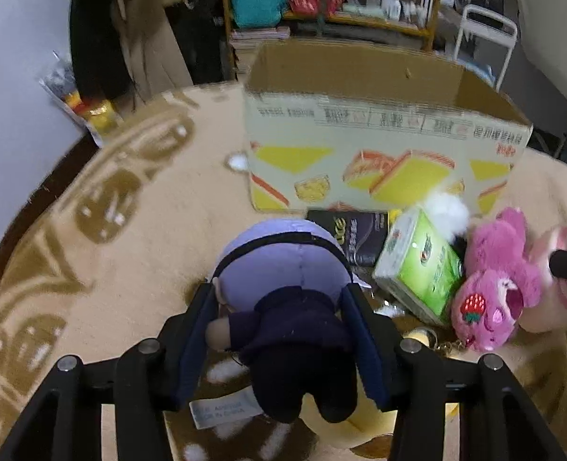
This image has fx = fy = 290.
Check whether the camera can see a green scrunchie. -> No.
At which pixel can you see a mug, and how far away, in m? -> The camera can't see the mug from here.
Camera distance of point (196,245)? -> The camera is 0.237 m from point (196,245).
